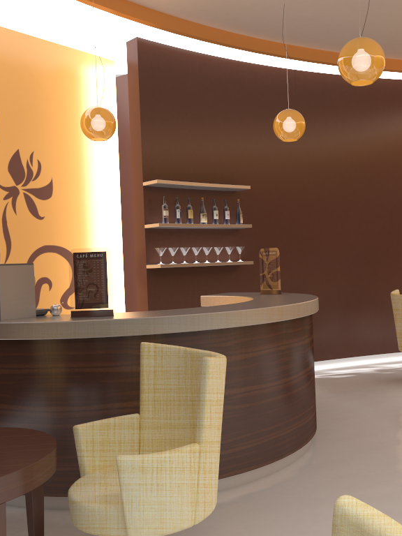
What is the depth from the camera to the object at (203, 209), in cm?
687.6
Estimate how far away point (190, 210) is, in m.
6.710
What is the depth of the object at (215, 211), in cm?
697.4
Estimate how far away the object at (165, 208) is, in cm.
651.5
